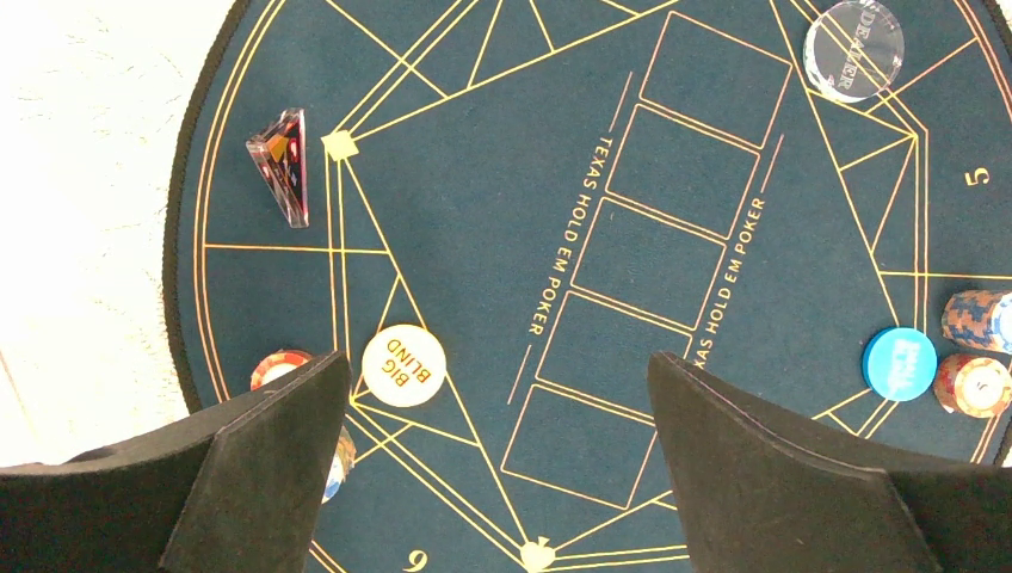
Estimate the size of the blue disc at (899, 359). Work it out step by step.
Physical size ≈ 5.0 cm
Opposite edges: (899, 327), (899, 401)
Apparent size = 401 − 327 = 74 px
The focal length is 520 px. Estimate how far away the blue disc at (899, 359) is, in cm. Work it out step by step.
Depth = focal length × physical size ÷ apparent size = 520 × 5.0 ÷ 74 = 35.1 cm
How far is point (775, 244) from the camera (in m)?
0.336
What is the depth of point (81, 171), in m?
0.300
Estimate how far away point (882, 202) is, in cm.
34.2
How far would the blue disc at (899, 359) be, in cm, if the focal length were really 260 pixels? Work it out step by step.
Depth = focal length × physical size ÷ apparent size = 260 × 5.0 ÷ 74 = 17.6 cm
